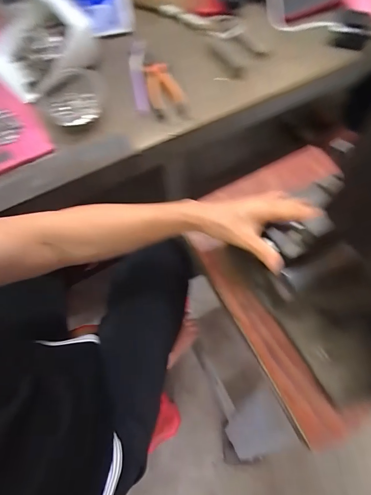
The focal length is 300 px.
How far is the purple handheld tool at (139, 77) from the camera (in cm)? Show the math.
Edge pixels: (135, 40), (141, 113)
Actual size across the line of sight ≈ 13.9 cm
Size in pixels = √((141 - 135)² + (113 - 40)²) = 73 px
Distance = focal length × actual size / size in pixels = 300 × 13.9 / 73 = 57.1 cm
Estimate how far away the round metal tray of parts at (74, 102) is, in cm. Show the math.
Edge pixels: (38, 102), (102, 102)
Actual size across the line of sight ≈ 11.3 cm
Size in pixels = 102 - 38 = 64 px
Distance = focal length × actual size / size in pixels = 300 × 11.3 / 64 = 53.0 cm
